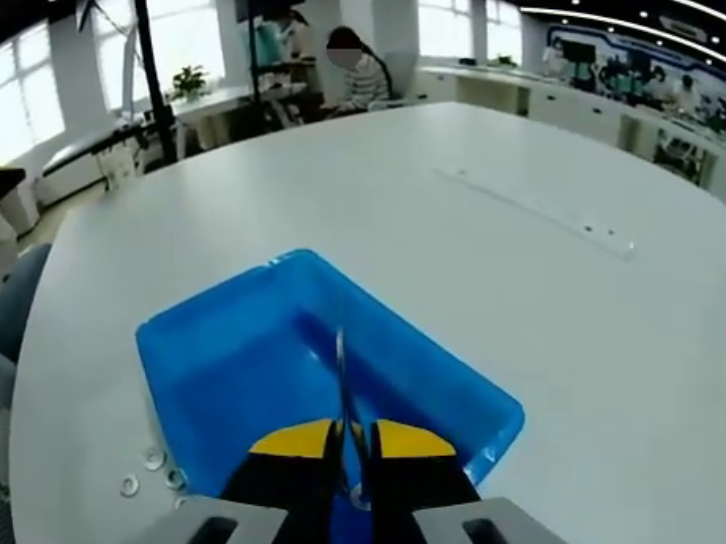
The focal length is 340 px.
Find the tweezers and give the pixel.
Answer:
(343, 385)

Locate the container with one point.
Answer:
(253,361)

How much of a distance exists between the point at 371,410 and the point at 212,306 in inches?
4.30

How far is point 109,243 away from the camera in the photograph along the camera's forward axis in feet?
1.140

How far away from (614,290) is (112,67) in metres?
4.625

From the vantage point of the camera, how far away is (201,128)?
2.452 meters

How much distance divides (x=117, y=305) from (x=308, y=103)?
251.0 cm

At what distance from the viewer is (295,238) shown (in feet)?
1.064

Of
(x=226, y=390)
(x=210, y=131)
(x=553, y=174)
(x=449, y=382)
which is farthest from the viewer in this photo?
(x=210, y=131)

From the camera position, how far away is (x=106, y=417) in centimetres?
15.9

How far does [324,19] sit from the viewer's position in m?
3.570

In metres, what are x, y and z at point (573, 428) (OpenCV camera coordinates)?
(0.123, 0.091, 0.149)

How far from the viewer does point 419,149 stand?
55.0 centimetres

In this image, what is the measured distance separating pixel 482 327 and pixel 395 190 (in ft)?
0.789

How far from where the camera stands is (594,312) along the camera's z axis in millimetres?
219

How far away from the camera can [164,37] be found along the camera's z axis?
272.5 cm

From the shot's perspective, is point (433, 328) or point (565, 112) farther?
point (565, 112)

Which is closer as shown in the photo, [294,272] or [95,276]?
[294,272]

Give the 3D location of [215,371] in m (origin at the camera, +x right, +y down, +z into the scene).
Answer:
(-0.094, 0.065, 0.192)
